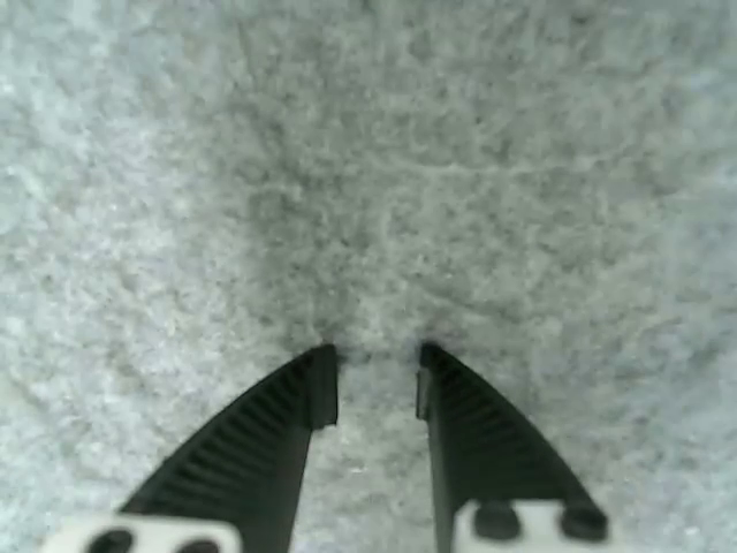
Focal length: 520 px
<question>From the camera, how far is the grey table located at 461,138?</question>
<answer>I'd estimate 3.8 in.</answer>
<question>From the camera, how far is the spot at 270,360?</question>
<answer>I'd estimate 4.7 in.</answer>
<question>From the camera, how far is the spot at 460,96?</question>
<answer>I'd estimate 3.6 in.</answer>
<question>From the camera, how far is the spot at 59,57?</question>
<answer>I'd estimate 3.4 in.</answer>
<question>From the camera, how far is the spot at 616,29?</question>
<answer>I'd estimate 3.4 in.</answer>
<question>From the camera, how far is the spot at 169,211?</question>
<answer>I'd estimate 4.0 in.</answer>
